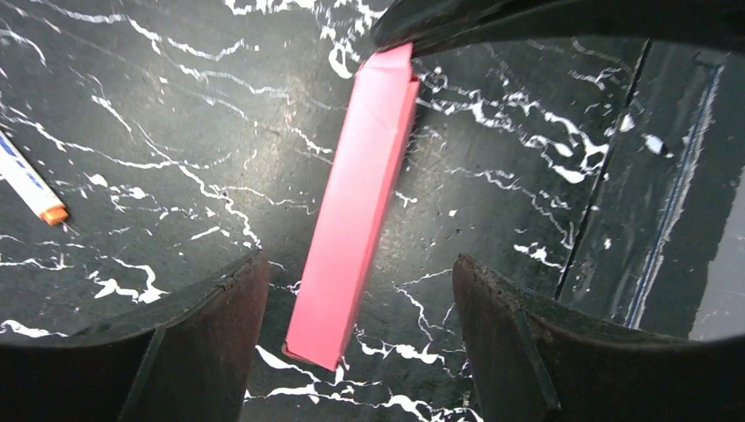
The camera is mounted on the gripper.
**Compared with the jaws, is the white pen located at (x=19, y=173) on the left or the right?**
Left

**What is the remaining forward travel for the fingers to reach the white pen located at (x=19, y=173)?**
Approximately 2.5 in

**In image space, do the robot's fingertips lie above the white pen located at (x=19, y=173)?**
No

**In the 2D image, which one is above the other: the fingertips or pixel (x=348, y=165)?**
Pixel (x=348, y=165)

